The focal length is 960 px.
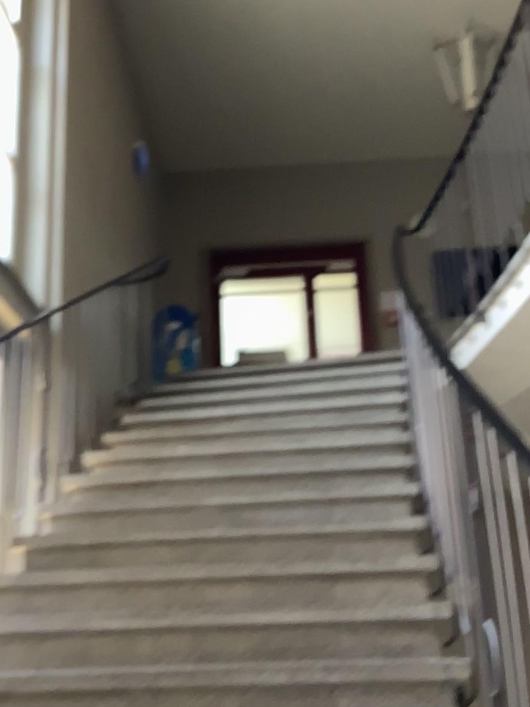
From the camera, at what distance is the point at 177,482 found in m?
4.33

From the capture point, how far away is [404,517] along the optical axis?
378 centimetres

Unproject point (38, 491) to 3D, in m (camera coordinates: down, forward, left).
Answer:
(0.61, 4.25, 1.00)

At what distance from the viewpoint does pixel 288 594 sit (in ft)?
10.6

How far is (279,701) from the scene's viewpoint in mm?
2750

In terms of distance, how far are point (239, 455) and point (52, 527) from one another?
1078mm

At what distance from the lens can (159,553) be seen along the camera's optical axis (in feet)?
11.7

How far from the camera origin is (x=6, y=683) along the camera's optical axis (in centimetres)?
288

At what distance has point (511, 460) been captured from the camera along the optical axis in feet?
6.85

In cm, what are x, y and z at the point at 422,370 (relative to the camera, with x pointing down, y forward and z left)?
(5, 297, -48)

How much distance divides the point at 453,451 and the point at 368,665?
66cm

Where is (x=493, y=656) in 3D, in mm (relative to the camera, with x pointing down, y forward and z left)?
(688, 2231, -519)

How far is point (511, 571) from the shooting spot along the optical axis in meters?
2.10

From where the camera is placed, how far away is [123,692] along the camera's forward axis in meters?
2.82
